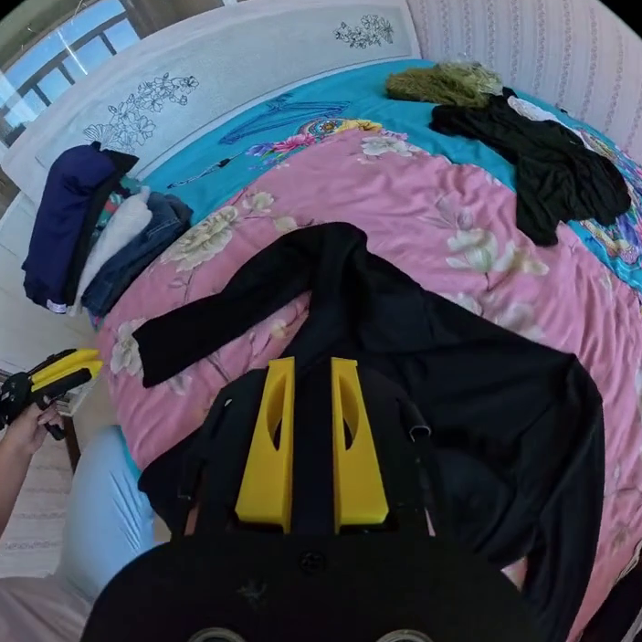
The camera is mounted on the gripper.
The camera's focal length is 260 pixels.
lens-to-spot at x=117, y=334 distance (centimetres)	46.0
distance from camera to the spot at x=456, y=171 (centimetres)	47.9
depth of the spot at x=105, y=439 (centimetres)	38.8
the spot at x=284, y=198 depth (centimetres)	52.5
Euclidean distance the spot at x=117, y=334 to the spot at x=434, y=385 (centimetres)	61.6
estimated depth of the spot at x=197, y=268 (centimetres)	47.6
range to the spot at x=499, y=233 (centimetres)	38.3
